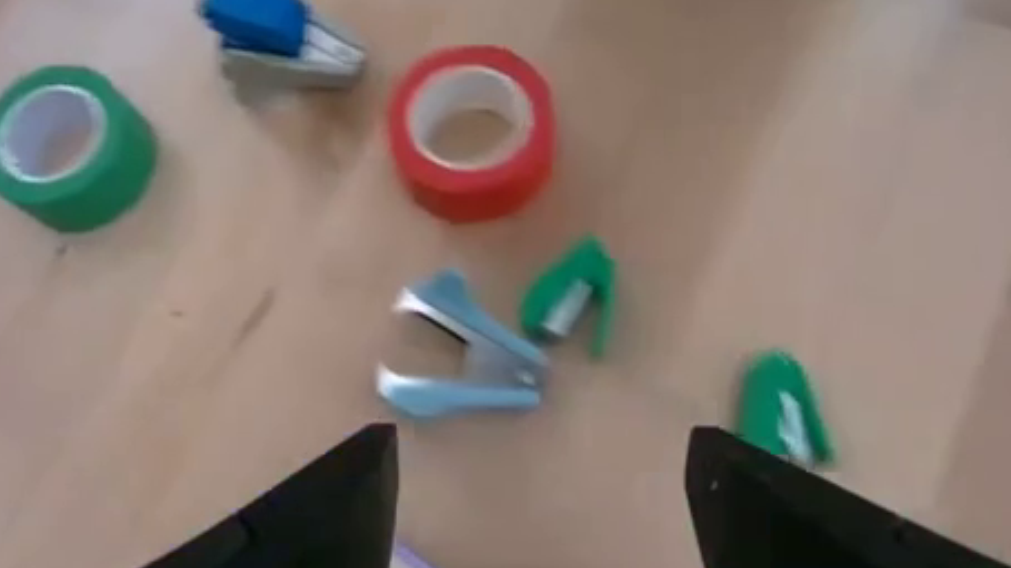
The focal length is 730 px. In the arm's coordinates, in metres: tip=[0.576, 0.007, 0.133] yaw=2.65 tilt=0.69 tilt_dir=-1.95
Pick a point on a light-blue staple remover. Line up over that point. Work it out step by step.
Light-blue staple remover: pixel (477, 355)
Going straight down, the gripper lands at: (551, 527)
Gap right in the image ≈ -0.023 m
Gap up in the image ≈ 0.054 m
Image right, in the arm's axes = (cos(yaw), sin(yaw)) = (cos(2.65), sin(2.65)) = (-0.882, 0.472)
Image up, in the arm's axes = (-sin(yaw), cos(yaw)) = (-0.472, -0.882)
Move = gap right × image right + gap up × image up = -0.023 × (-0.882, 0.472) + 0.054 × (-0.472, -0.882) = (-0.005, -0.058) m
New position = tip + move = (0.576, 0.007) + (-0.005, -0.058) = (0.571, -0.051) m
Distance to move = √((-0.005)² + (-0.058)²) = 0.058 m
Lined up before moving (within 0.02 m)? 0.058 ≥ 0.02, so no
